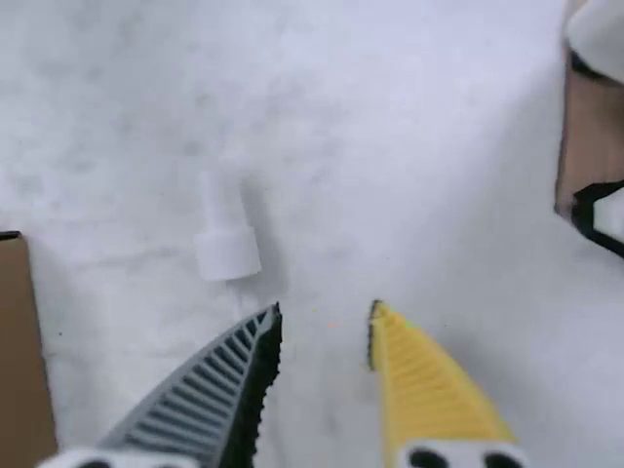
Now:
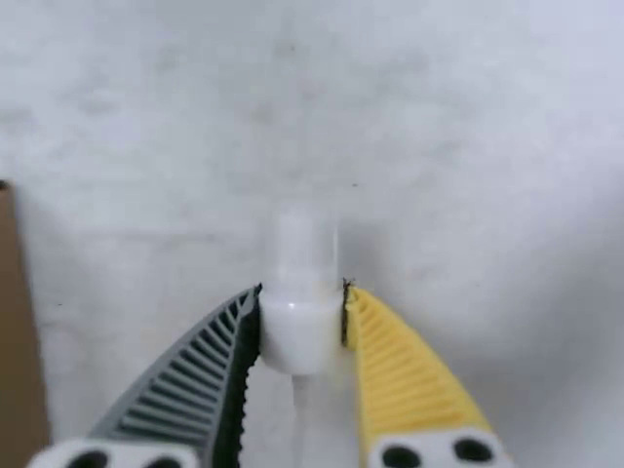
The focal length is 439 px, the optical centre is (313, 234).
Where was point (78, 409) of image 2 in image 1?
[97, 403]
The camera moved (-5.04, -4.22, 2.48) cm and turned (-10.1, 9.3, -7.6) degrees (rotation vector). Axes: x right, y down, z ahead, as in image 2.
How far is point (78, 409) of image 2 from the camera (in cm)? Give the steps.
Same point in image 1: (97, 403)
Lens distortion: small
Corrected for the turn = (97, 403) rotated by (10.1, -9.3, 7.6) degrees = (-4, 296)
Disparity in y = 296 - 409 = -113 px
Pixels from centre = 296 - 234 = 62 px
Depth = (focal length · move down - pixels from centre · move ahead) / disparity = (439 · (-4.22) - 62 · 2.48) / (-113) = (-1852.58 - 153.76) / (-113) = -2006.34 / (-113) = 17.8 cm
